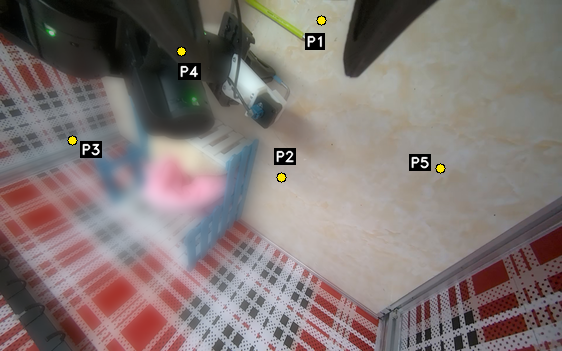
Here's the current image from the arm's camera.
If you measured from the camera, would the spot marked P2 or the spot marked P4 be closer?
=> the spot marked P4
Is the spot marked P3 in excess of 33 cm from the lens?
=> yes
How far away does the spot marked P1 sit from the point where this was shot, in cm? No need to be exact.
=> 28 cm
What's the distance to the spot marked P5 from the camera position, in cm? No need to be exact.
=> 30 cm
